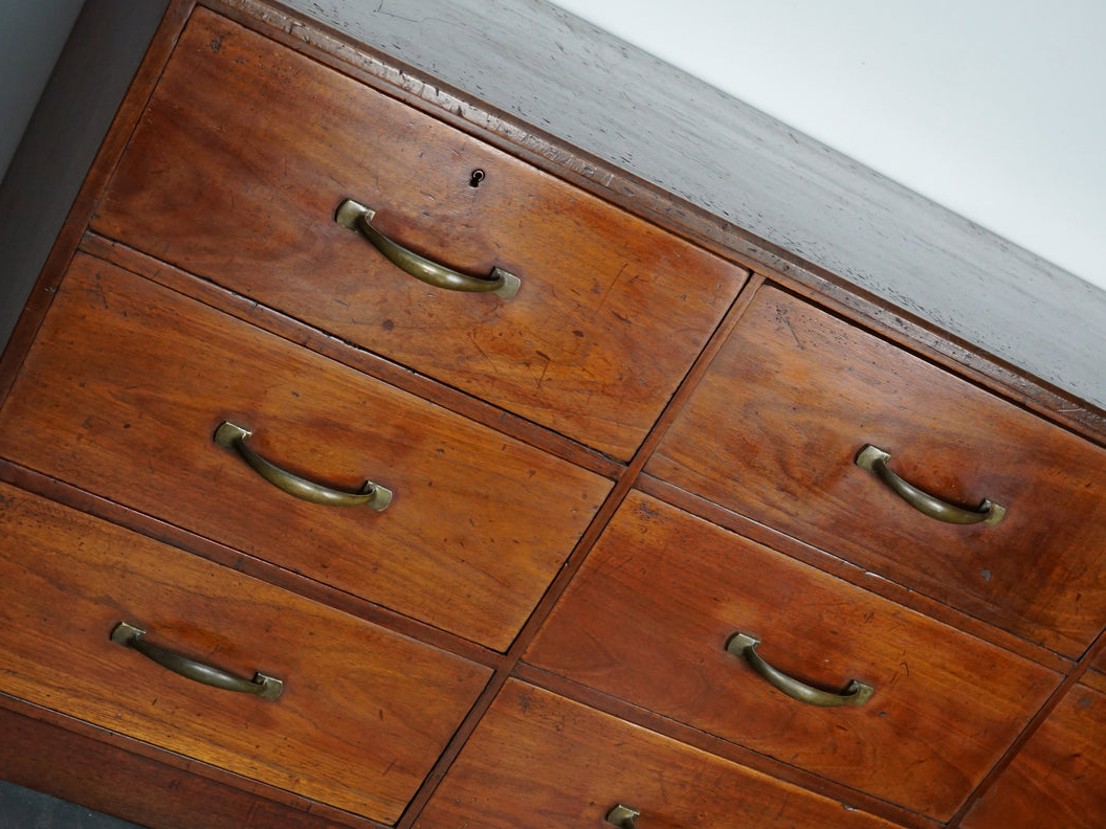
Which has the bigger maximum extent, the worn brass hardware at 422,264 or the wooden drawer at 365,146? the wooden drawer
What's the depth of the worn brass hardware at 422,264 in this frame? 1.35 m
